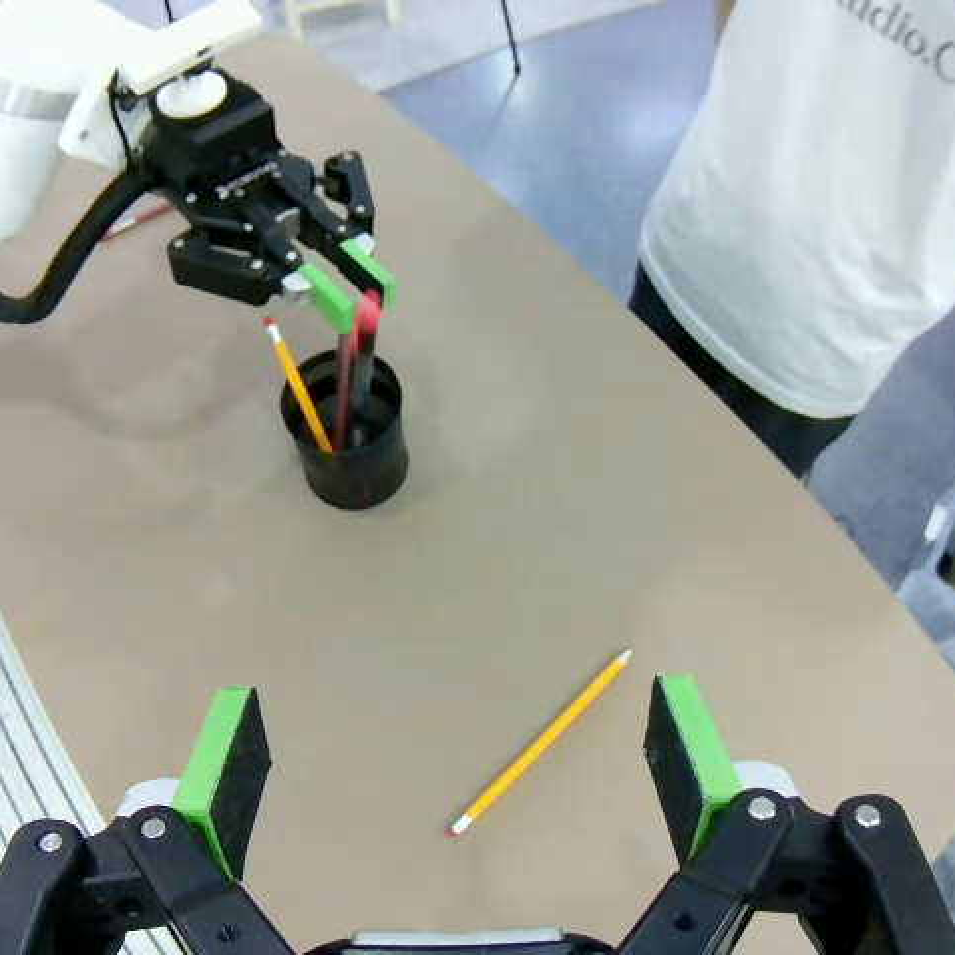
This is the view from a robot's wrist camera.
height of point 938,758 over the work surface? 0.000 meters
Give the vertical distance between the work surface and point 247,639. 0.000 meters
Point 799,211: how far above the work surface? 0.104 meters
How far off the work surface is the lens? 0.511 meters
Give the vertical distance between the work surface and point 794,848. 0.412 meters
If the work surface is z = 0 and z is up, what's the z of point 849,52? 0.260 meters
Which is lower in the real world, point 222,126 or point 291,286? point 291,286
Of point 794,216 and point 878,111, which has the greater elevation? point 878,111
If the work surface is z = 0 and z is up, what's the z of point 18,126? 0.270 meters
